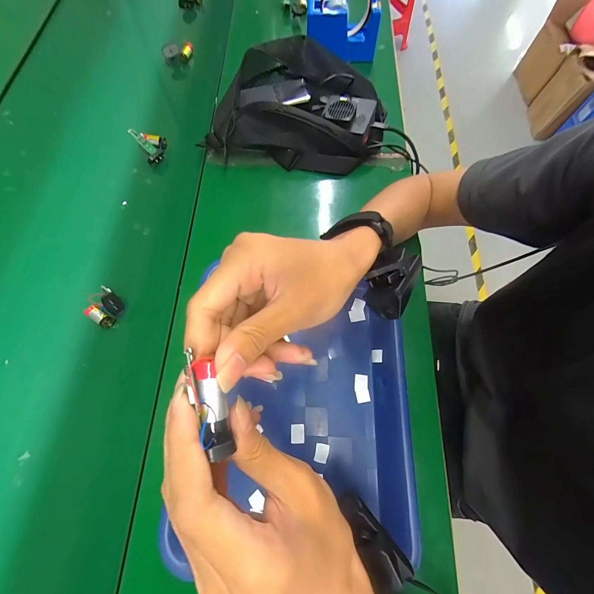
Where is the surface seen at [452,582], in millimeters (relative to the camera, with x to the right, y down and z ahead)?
(148, 273, 267)

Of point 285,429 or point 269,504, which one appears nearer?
point 269,504

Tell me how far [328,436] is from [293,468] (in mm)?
189

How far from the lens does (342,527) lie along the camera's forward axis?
0.519 feet

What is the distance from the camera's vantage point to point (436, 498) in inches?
12.32

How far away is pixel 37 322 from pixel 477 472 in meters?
0.612

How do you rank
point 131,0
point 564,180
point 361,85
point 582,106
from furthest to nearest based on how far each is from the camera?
point 582,106 > point 131,0 > point 361,85 > point 564,180

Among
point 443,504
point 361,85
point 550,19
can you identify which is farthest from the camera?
point 550,19

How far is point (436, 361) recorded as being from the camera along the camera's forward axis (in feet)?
1.405

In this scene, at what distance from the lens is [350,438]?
32.6cm

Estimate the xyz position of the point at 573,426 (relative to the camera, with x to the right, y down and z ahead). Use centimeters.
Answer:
(22.4, 10.5, 22.7)

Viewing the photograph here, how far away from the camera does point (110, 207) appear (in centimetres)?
44.8

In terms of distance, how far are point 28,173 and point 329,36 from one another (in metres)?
0.589

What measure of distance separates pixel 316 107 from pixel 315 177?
0.408ft

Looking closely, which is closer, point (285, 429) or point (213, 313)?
point (213, 313)

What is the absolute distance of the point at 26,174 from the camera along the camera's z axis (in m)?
0.458

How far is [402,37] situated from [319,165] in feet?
6.221

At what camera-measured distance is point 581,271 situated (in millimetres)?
217

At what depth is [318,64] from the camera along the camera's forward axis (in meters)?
0.444

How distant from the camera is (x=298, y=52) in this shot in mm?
422

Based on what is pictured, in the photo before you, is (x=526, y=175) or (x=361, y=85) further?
(x=361, y=85)

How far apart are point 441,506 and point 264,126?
21.99 inches

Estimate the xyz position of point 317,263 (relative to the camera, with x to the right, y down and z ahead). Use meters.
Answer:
(0.012, -0.020, 0.165)
